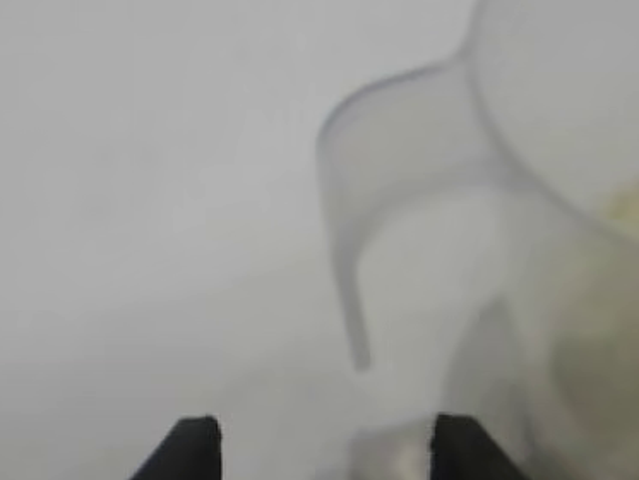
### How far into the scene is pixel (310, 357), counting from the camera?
16.7 cm

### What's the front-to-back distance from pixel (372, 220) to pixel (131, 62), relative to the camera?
6.1 cm

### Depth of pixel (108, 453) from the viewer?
16.1 cm

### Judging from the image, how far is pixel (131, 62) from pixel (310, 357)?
12.0 cm

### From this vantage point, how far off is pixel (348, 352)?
16.5 cm

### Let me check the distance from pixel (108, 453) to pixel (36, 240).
6.5 cm

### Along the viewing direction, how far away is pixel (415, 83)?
21.7 cm

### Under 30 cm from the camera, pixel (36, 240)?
yes

